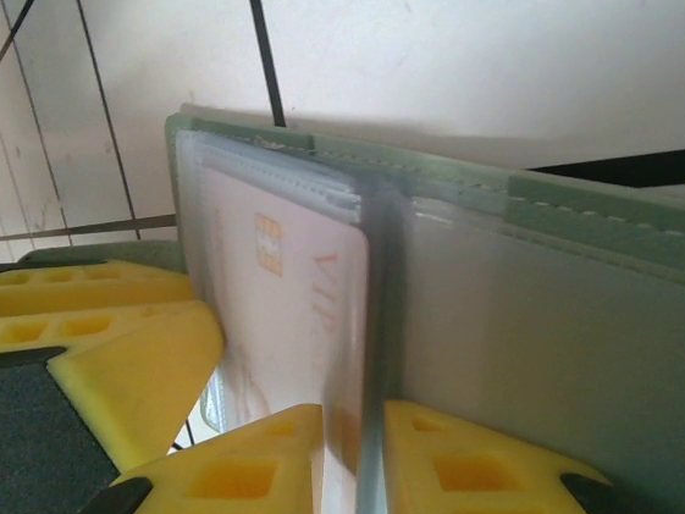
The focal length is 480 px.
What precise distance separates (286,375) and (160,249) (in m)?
0.076

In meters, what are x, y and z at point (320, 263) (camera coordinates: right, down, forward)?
(-0.004, 0.001, 0.089)

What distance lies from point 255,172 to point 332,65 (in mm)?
26

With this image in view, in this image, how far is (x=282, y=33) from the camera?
0.096 m

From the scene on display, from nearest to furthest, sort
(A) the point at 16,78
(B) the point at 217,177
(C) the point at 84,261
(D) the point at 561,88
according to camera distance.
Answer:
(D) the point at 561,88
(B) the point at 217,177
(C) the point at 84,261
(A) the point at 16,78

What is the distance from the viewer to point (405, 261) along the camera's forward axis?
3.25 inches

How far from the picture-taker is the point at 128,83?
0.153 metres

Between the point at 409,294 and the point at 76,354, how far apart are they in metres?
0.064

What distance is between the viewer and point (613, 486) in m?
0.066

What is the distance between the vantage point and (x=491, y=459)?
0.229 ft

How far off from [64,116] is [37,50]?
35mm

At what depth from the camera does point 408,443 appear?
7.2 centimetres

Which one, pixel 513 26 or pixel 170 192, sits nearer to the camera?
pixel 513 26

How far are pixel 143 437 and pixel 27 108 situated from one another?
0.225 m

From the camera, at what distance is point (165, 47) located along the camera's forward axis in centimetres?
13.1

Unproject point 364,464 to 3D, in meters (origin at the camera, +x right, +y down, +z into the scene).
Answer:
(0.004, 0.041, 0.095)

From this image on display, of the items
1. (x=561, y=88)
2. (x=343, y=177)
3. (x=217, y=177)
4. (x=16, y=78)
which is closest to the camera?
(x=561, y=88)

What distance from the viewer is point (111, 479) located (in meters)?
0.099

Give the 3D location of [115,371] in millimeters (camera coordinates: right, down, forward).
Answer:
(-46, 23, 97)

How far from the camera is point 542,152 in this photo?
6.5cm

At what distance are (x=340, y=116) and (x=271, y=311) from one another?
0.044m

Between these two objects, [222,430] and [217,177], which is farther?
[222,430]

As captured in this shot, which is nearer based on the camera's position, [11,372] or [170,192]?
[11,372]
